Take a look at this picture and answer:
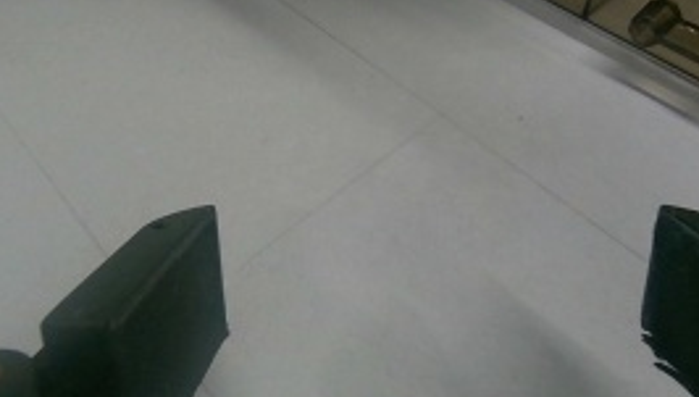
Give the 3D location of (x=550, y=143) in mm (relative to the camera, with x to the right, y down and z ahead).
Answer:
(56, -15, 155)

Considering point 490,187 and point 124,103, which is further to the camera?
point 124,103

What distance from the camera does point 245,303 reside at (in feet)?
0.45

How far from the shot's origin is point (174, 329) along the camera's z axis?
78mm

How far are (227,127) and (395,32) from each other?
0.06 meters

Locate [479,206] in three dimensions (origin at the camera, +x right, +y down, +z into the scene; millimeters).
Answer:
(34, 2, 146)

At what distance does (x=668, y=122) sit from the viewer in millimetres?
156

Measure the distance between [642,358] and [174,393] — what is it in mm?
97

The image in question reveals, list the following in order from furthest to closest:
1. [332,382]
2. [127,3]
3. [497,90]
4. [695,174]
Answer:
[127,3], [497,90], [695,174], [332,382]

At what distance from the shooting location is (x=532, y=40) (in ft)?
0.59

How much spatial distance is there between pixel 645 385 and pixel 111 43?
0.606 ft

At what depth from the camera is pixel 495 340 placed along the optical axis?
0.13m

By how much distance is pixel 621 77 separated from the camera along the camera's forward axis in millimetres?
167

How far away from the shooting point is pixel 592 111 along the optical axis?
0.527 ft

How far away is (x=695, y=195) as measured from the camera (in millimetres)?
142

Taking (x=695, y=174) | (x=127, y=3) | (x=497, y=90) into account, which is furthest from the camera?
(x=127, y=3)

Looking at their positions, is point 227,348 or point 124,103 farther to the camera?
point 124,103

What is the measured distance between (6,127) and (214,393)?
0.11 metres

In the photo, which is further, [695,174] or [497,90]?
[497,90]

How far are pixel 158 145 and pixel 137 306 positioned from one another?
10.7 centimetres

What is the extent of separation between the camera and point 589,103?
0.532ft

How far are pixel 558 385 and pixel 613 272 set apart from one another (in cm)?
3.2

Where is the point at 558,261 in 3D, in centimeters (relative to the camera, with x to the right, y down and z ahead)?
(5.1, 1.5, 13.5)
